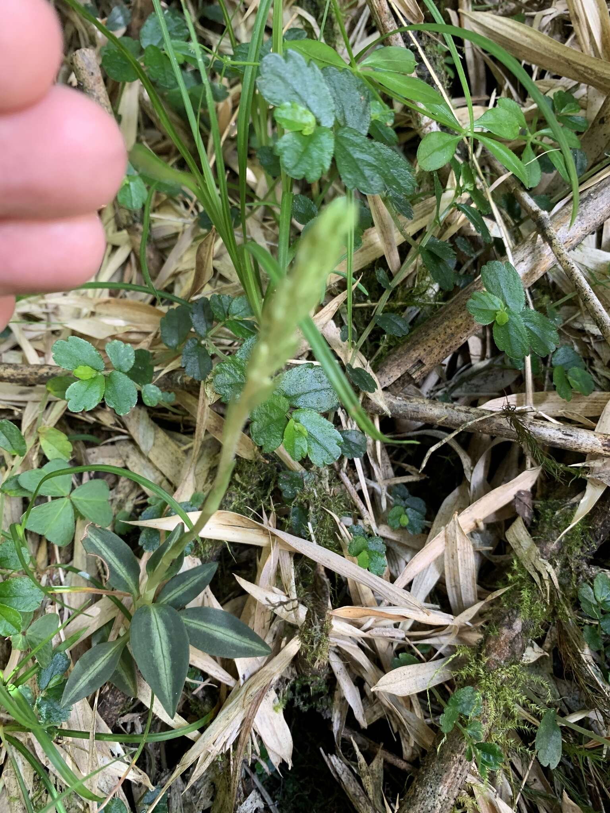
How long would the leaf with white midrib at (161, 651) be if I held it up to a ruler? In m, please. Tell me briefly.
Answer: 0.03 metres, roughly.
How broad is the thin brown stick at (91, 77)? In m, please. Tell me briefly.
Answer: Somewhere near 0.01 metres.
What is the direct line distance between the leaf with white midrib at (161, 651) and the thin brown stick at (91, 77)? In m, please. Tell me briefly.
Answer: Around 0.22 metres.
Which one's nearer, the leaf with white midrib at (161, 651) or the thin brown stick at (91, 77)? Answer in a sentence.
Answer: I'd say the leaf with white midrib.
